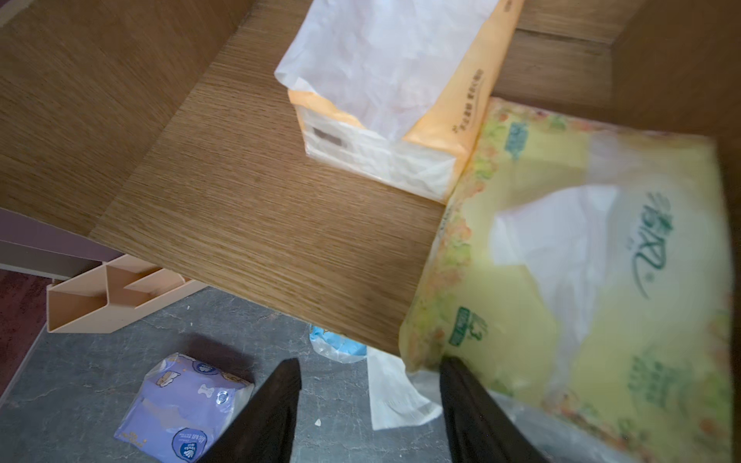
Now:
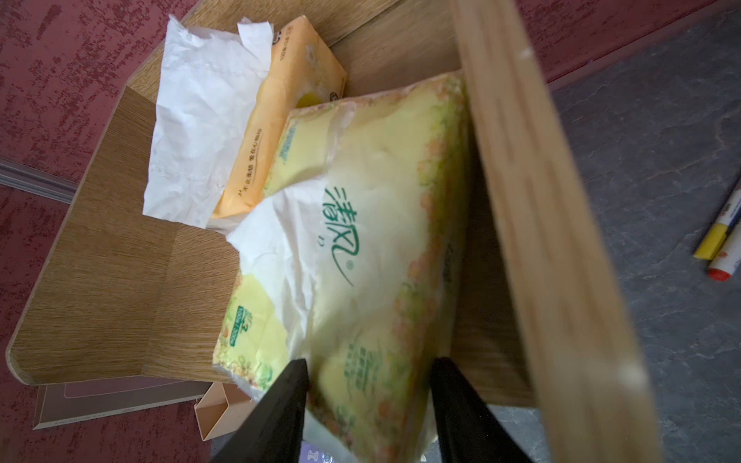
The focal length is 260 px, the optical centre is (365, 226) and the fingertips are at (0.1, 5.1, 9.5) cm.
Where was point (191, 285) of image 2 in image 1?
[215, 165]
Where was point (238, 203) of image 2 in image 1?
[449, 139]
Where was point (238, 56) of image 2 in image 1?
out of view
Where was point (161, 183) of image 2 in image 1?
[330, 49]
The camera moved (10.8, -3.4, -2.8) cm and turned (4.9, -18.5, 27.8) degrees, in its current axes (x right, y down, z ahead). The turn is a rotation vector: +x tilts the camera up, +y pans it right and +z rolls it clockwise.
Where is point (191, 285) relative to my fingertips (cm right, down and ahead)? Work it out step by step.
Same point in image 1: (215, 165)
Lens distortion: small
With the camera's turn undone = (215, 165) rotated by (-4.9, 18.5, -27.8) degrees = (306, 242)
Disparity in x = 306 - 191 = 115 px
Pixels from centre = 306 - 365 = -59 px
Depth = (focal length × move right - pixels from centre × move ahead) / disparity = (260 × 10.8 - (-59) × (-2.8)) / 115 = (2808 - 165.2) / 115 = 2642.8 / 115 = 23.0 cm
Right of the camera ≈ -15.4 cm
Down from the camera ≈ 4.8 cm
From the fingertips = (right, down, depth) - fingertips = (-15.4, 4.8, 23.0) - (0.1, 5.1, 9.5) = (-15.5, -0.3, 13.5) cm
Would the fingertips close on that exact spot? no
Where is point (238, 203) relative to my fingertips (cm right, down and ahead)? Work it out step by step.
Same point in image 1: (449, 139)
Lens distortion: small
With the camera's turn undone = (449, 139) rotated by (-4.9, 18.5, -27.8) degrees = (493, 99)
Disparity in x = 493 - 238 = 255 px
Pixels from centre = 493 - 365 = 128 px
Depth = (focal length × move right - pixels from centre × move ahead) / disparity = (260 × 10.8 - 128 × (-2.8)) / 255 = (2808 - (-358.4)) / 255 = 3166.4 / 255 = 12.4 cm
Right of the camera = (x - centre x) × depth / focal length = (238 - 365) × 12.4 / 260 = -6.1 cm
Down from the camera = (y - centre y) × depth / focal length = (203 - 226) × 12.4 / 260 = -1.1 cm
From the fingertips = (right, down, depth) - fingertips = (-6.1, -1.1, 12.4) - (0.1, 5.1, 9.5) = (-6.2, -6.2, 2.9) cm
Would the fingertips close on that exact spot? no
